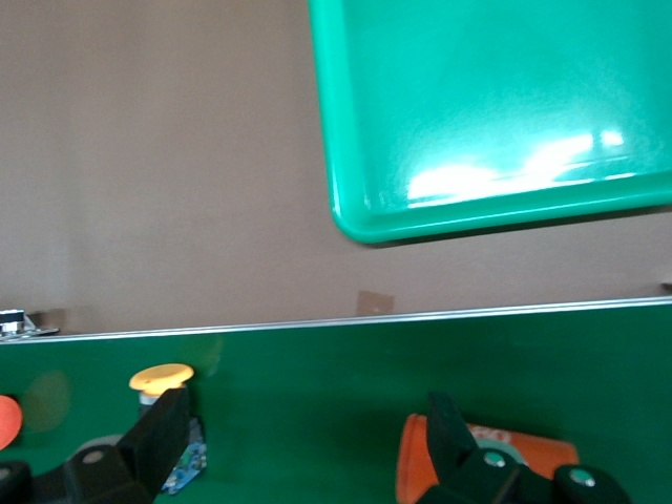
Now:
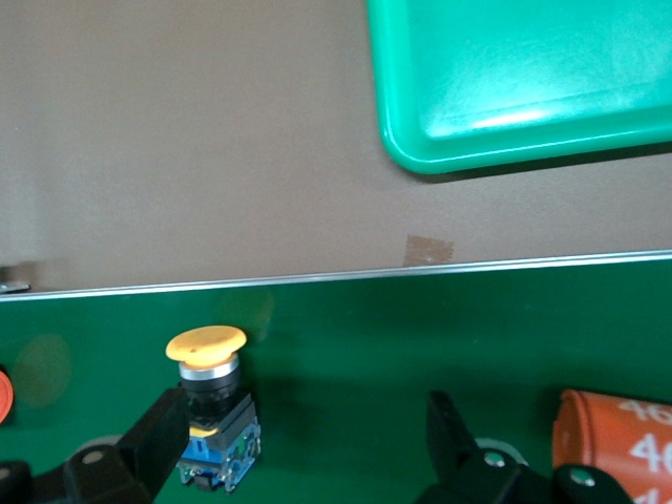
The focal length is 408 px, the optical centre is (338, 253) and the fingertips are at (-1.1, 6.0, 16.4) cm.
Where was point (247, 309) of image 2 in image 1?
[199, 351]
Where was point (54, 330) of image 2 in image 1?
[57, 367]
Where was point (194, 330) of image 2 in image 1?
[156, 366]
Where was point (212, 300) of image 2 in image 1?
[174, 344]
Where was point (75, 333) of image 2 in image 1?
[72, 369]
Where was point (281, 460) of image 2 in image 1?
[220, 473]
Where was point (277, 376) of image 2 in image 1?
[220, 404]
